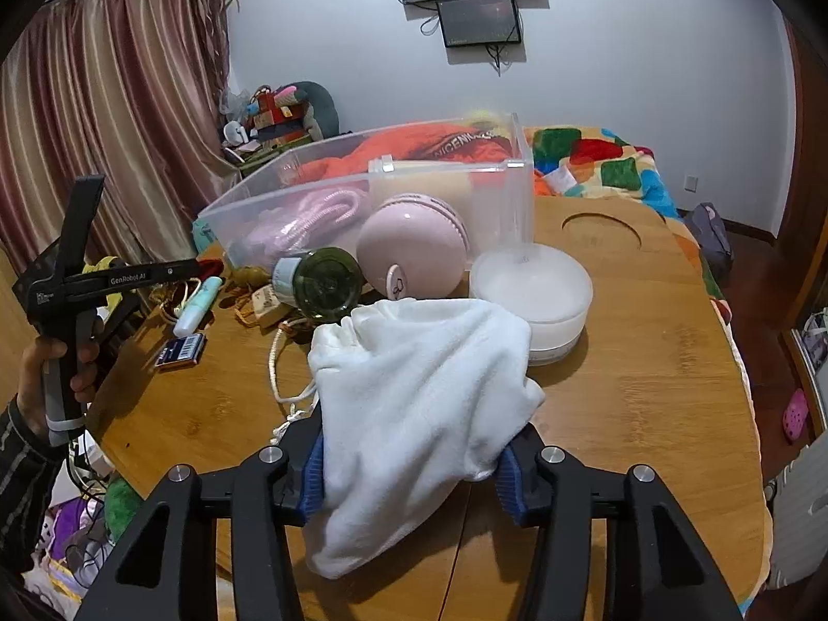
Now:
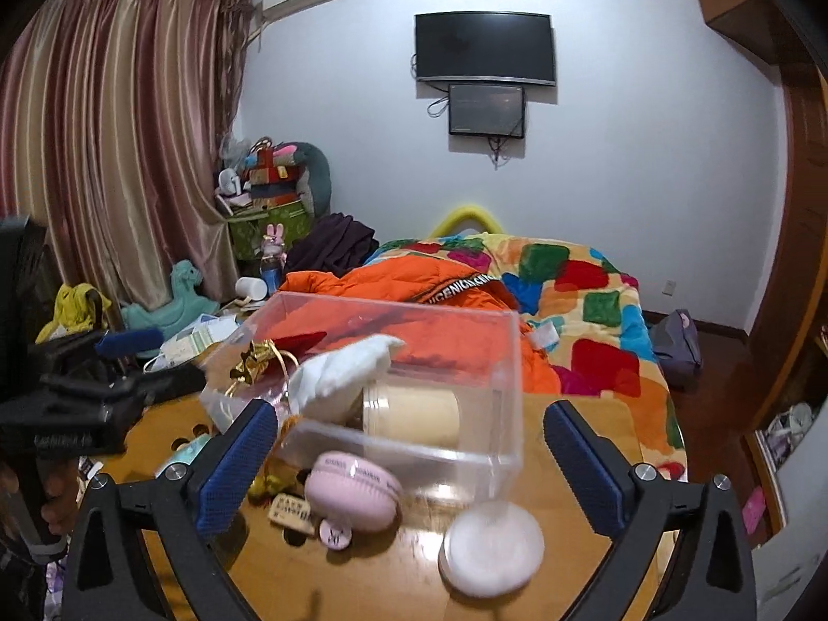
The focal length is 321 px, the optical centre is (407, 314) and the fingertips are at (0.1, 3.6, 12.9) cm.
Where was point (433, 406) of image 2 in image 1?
[440, 170]
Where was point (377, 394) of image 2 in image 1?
[382, 163]
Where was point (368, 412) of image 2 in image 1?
[373, 176]
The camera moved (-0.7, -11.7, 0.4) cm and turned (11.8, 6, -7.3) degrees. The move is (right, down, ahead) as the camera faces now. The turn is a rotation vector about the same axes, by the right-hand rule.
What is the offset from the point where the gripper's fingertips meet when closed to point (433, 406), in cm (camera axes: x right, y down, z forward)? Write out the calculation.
Match in image 1: (440, 170)
Lens distortion: too large to triangulate
Estimated depth ≈ 21.3 cm
Right of the camera ≈ 1.7 cm
Down from the camera ≈ 6.3 cm
Offset = (right, down, depth) − fingertips = (1.7, 6.3, 21.3) − (0.1, 3.6, 12.9) = (1.6, 2.7, 8.4) cm
If I closed now, would that point be between the fingertips? no
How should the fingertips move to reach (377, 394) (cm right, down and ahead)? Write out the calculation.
Match in image 1: (382, 163)
Lens distortion: too large to triangulate
Estimated depth ≈ 21.0 cm
Right of the camera ≈ -2.0 cm
Down from the camera ≈ 5.4 cm
Offset = (right, down, depth) − fingertips = (-2.0, 5.4, 21.0) − (0.1, 3.6, 12.9) = (-2.1, 1.8, 8.1) cm
If I closed now, would that point be between the fingertips? no
